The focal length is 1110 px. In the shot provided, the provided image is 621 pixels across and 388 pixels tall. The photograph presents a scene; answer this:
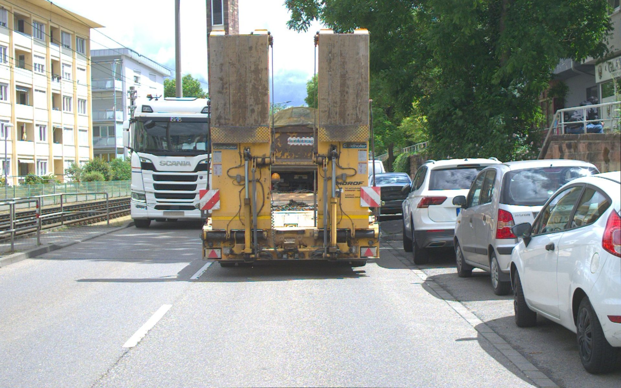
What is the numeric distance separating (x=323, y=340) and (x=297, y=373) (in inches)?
65.0

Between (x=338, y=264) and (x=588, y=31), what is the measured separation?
1185cm

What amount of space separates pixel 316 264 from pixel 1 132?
210ft

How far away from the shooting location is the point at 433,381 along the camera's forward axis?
8203mm

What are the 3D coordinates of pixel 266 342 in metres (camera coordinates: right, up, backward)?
(-0.38, -1.38, -10.08)

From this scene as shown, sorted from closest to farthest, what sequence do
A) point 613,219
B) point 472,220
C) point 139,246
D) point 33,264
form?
point 613,219, point 472,220, point 33,264, point 139,246

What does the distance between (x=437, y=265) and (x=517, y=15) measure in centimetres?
945

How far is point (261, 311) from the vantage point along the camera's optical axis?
12.0m

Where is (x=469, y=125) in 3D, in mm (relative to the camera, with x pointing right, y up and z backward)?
(3737, 1489, -25706)

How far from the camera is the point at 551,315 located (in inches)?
377

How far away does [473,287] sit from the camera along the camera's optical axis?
14405 mm

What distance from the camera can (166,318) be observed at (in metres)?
11.6

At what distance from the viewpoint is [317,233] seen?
15.6m

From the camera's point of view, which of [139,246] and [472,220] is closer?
[472,220]

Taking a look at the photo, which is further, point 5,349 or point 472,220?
point 472,220

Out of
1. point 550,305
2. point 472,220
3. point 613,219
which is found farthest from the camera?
point 472,220

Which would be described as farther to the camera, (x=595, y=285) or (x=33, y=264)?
(x=33, y=264)

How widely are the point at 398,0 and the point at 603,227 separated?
19.6m

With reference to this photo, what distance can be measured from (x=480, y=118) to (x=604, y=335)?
18.5 meters

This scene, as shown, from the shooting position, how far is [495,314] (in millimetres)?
11764

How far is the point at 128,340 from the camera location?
10.1 metres

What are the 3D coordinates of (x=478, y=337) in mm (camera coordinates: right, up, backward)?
(1570, -1349, -10225)

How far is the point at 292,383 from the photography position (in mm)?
8190
